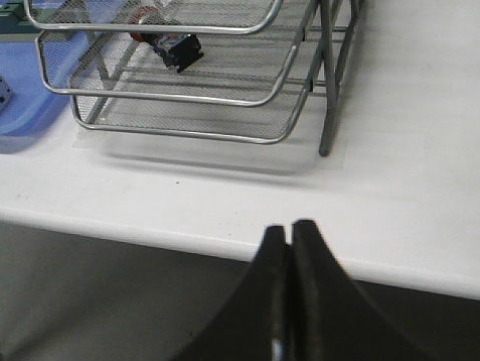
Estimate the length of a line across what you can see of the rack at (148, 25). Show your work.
Actual size ~ 35.5 cm
Endpoints: (35, 25), (354, 25)
Size in pixels = 354 - 35 = 319 px
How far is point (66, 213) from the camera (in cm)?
50.1
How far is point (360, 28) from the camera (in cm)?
63.3
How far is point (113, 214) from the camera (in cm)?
49.1
